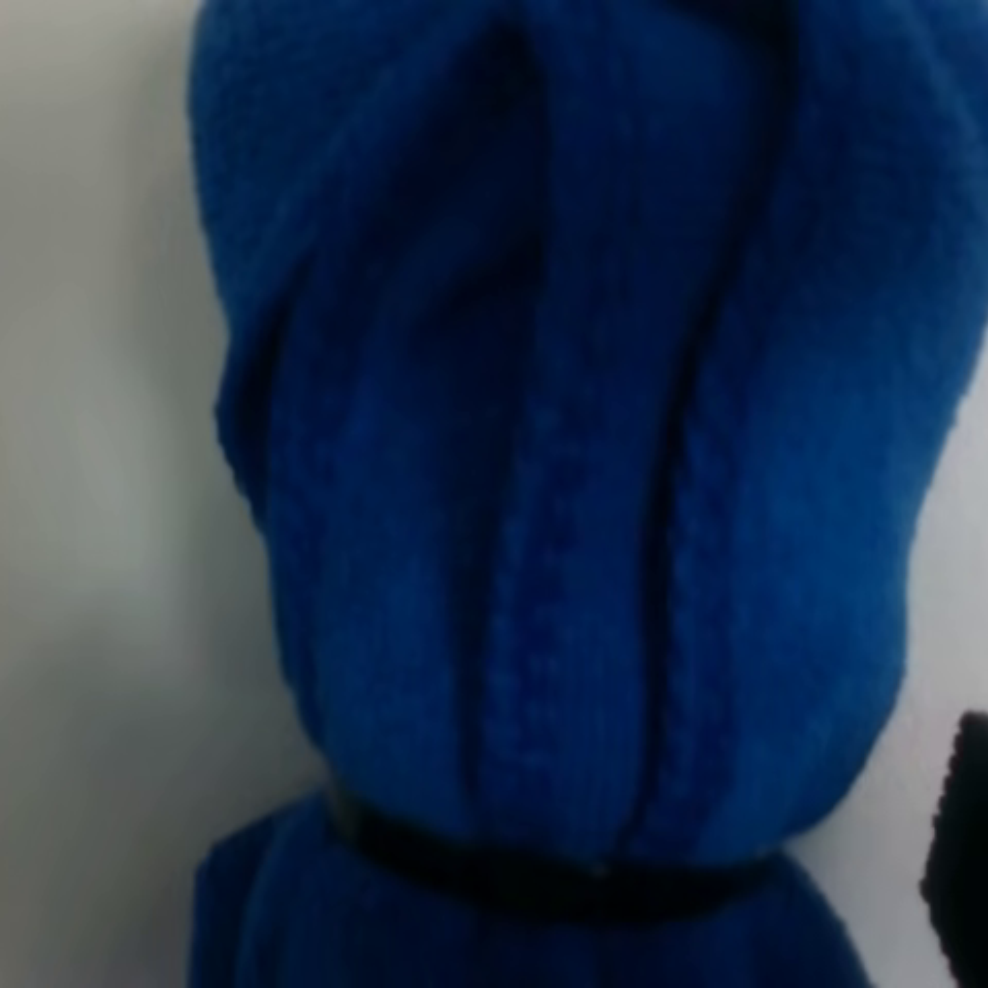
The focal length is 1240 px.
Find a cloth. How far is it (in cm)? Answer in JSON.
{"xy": [612, 472], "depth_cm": 8.9}
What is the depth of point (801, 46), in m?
0.088
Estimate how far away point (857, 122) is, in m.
0.088
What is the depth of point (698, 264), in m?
0.087
